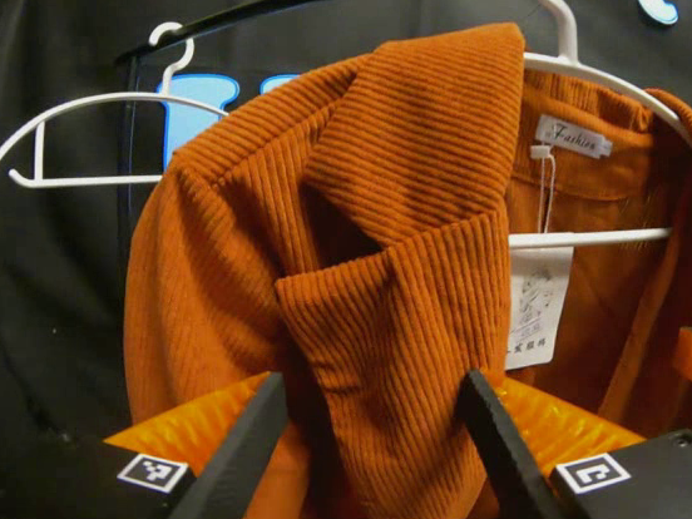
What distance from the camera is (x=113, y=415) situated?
89.6cm

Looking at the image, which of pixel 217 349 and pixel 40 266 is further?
pixel 40 266

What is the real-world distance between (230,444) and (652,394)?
10.95 inches

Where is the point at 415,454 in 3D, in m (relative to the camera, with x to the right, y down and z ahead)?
(0.026, 0.093, 0.148)

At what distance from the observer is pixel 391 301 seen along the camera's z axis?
5.83 inches

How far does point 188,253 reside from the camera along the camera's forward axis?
0.508ft

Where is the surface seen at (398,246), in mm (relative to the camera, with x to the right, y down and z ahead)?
(19, -5, 145)

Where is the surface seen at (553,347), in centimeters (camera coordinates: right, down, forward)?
(14.0, 7.5, 24.7)

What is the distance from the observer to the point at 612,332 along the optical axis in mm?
243

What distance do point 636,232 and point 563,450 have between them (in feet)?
0.602

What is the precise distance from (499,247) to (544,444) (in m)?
0.083

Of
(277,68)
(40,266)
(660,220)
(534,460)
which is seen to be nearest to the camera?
(534,460)

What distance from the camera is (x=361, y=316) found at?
0.506 ft

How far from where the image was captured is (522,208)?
0.643 feet

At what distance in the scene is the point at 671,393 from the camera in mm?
198

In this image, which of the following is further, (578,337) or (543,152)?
(578,337)

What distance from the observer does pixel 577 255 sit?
225 millimetres

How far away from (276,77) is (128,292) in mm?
640

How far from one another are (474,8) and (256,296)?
0.795 meters

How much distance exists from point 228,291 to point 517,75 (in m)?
0.156

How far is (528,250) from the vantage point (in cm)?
19.5

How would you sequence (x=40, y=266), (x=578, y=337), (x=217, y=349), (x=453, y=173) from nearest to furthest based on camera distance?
(x=453, y=173) → (x=217, y=349) → (x=578, y=337) → (x=40, y=266)

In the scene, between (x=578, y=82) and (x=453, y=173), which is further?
(x=578, y=82)
